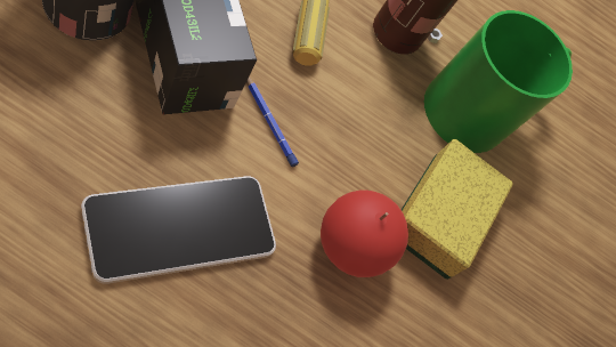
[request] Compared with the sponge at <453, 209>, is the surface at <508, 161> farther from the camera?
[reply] Yes
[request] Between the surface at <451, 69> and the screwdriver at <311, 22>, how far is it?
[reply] Roughly 13.2 cm
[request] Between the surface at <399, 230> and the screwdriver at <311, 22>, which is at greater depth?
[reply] The screwdriver at <311, 22>
